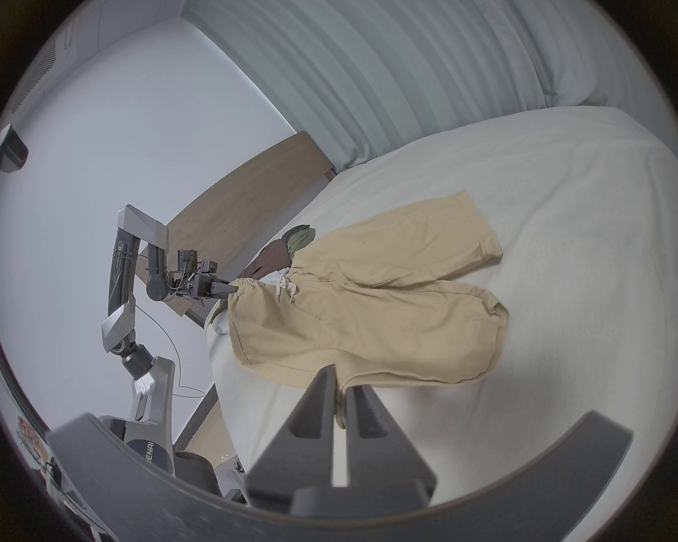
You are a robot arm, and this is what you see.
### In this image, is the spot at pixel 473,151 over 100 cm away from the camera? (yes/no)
no

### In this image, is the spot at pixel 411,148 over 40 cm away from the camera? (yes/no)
yes

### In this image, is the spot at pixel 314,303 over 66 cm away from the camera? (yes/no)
no

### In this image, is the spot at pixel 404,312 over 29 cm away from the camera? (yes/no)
no

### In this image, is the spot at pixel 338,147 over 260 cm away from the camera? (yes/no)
no

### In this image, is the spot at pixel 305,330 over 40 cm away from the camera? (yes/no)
no

